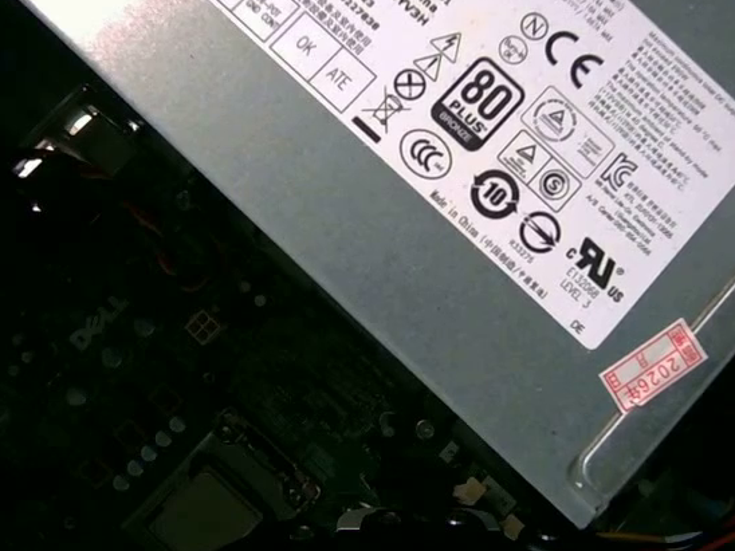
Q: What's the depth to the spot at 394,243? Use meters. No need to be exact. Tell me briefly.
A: 0.07 m, roughly.
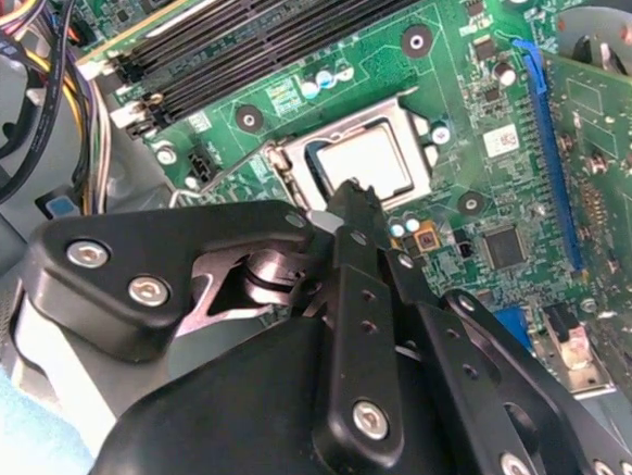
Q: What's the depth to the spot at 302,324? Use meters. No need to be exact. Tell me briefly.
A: 0.09 m, roughly.
